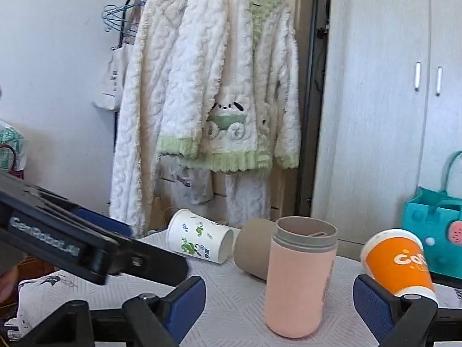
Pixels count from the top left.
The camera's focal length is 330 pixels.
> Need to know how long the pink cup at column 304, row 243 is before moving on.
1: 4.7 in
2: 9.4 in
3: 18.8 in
1: 4.7 in
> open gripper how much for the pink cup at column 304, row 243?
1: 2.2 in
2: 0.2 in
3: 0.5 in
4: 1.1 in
1: 2.2 in
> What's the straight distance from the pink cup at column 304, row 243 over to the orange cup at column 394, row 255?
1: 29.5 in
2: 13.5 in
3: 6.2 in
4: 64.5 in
3: 6.2 in
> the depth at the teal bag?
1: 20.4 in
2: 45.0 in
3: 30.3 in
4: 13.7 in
3: 30.3 in
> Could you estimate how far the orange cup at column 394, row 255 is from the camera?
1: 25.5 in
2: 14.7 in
2: 14.7 in
